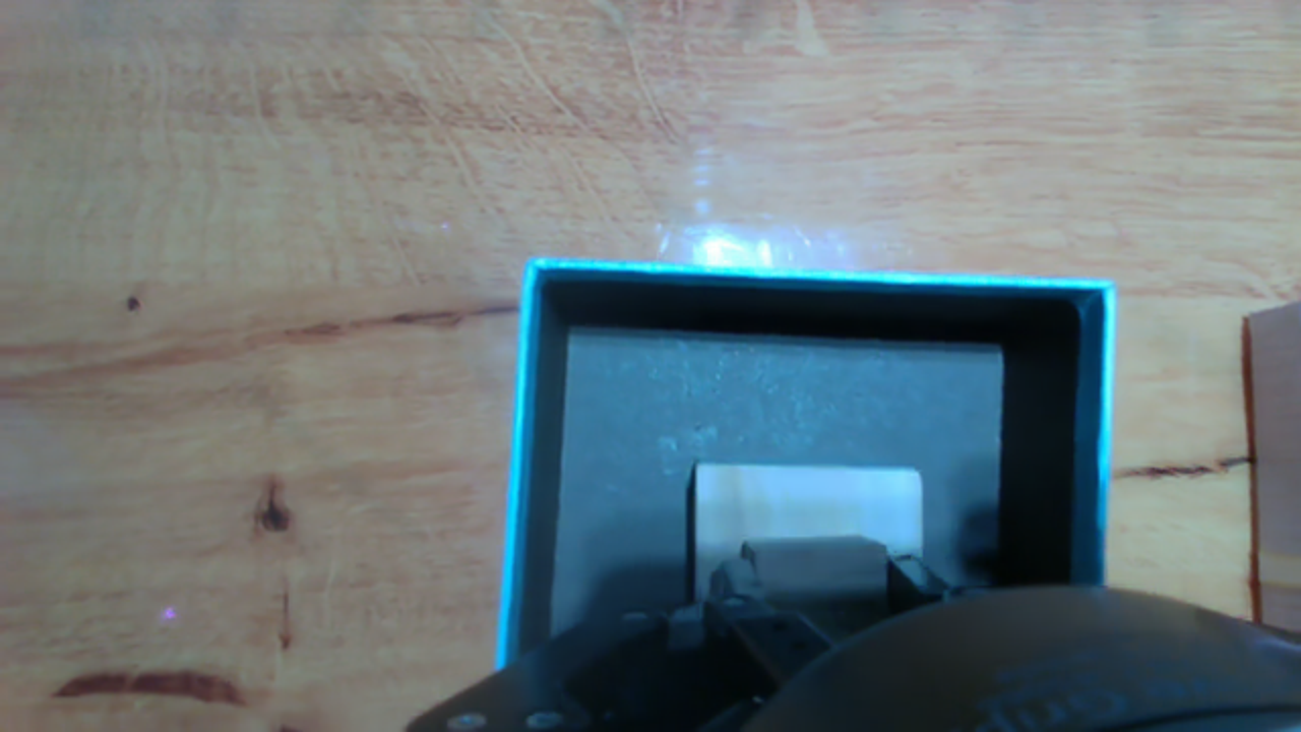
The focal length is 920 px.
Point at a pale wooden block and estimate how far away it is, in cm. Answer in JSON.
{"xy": [761, 501], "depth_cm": 23.3}
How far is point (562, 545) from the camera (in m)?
0.294
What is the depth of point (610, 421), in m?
0.296
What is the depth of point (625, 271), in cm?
23.0
